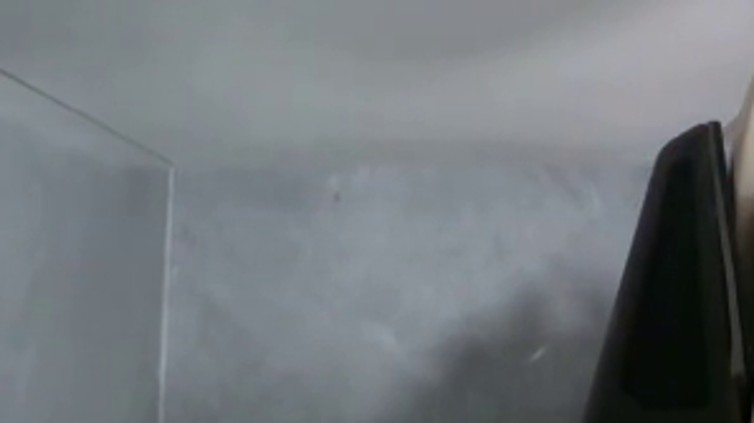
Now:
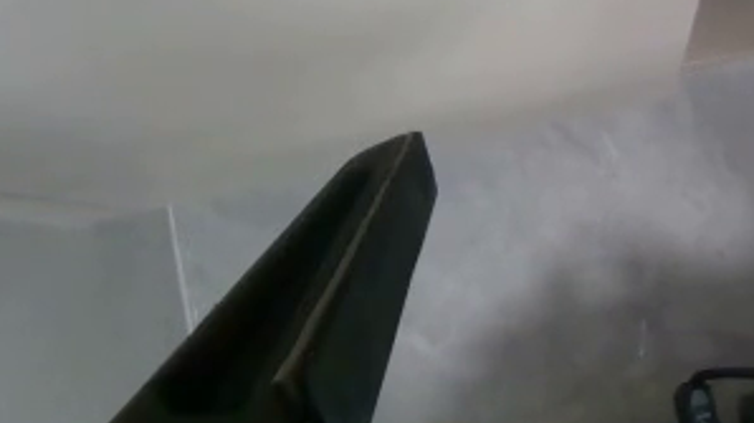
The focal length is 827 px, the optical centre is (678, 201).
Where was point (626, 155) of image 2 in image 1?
[606, 206]
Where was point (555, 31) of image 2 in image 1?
[644, 101]
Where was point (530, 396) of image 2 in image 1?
[481, 405]
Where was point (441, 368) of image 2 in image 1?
[404, 366]
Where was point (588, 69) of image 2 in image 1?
[635, 131]
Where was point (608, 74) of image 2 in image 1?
[644, 138]
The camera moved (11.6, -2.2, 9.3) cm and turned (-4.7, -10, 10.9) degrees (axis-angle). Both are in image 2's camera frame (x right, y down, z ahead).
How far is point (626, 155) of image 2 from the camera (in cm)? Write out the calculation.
In image 1: (606, 206)
Lens distortion: small
Corrected for the turn = (606, 206) rotated by (4.7, 10, -10.9) degrees = (746, 138)
Shift in x = 746 - 626 = 120 px
Pixels from centre = 746 - 678 = 68 px
Depth = (focal length * move right - pixels from centre * move ahead) / shift = (827 * 11.6 - 68 * 9.3) / 120 = (9593.2 - 632.4) / 120 = 8960.8 / 120 = 74.7 cm
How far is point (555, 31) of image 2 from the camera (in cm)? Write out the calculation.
In image 1: (644, 101)
Lens distortion: small
Corrected for the turn = (644, 101) rotated by (4.7, 10, -10.9) degrees = (763, 25)
Shift in x = 763 - 555 = 208 px
Pixels from centre = 763 - 678 = 85 px
Depth = (focal length * move right - pixels from centre * move ahead) / shift = (827 * 11.6 - 85 * 9.3) / 208 = (9593.2 - 790.5) / 208 = 8802.7 / 208 = 42.3 cm
